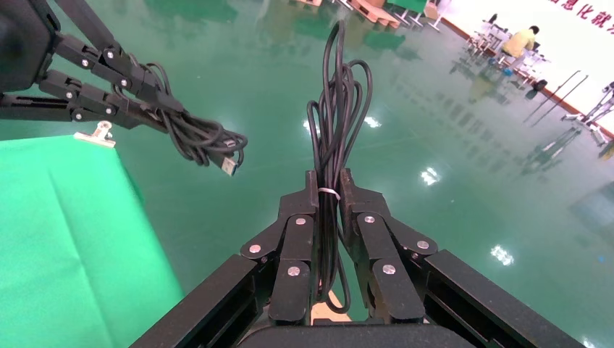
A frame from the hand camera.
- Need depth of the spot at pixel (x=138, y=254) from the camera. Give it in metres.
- approx. 0.522 m
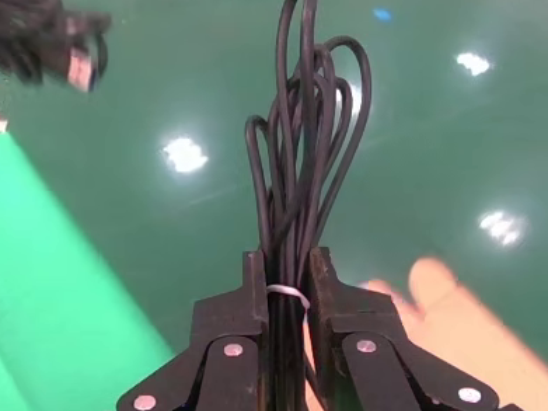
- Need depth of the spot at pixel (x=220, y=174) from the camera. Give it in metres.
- approx. 0.582 m
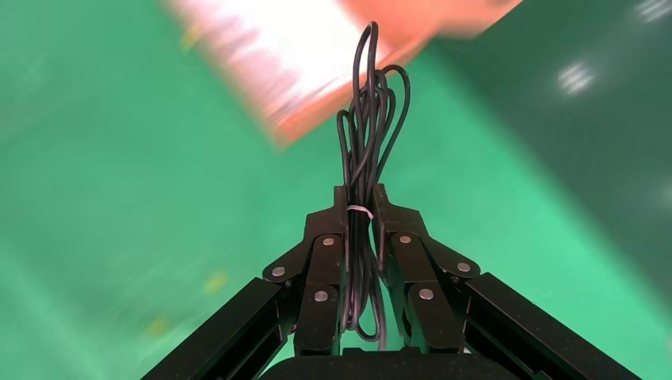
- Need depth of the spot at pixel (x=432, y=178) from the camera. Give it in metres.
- approx. 0.343 m
